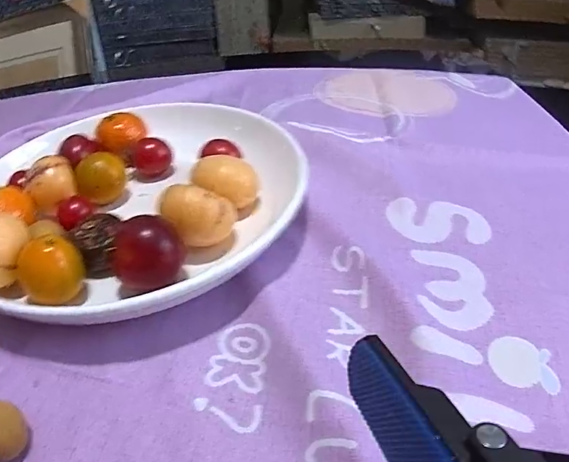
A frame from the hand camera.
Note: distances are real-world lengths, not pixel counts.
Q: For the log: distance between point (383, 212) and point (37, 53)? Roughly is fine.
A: Around 134 centimeters
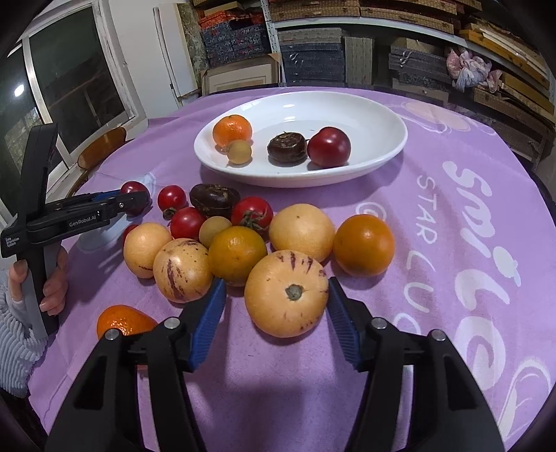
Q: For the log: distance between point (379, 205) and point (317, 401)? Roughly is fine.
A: Around 15 centimeters
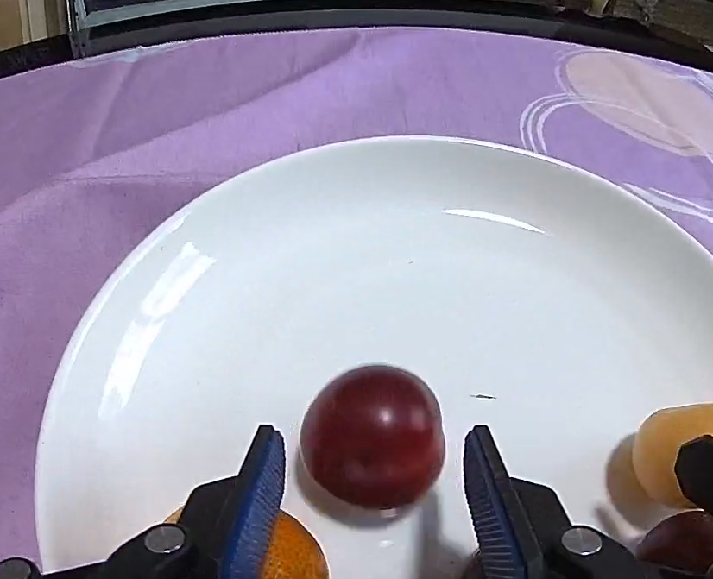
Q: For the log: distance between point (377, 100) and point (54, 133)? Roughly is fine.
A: Around 21 centimeters
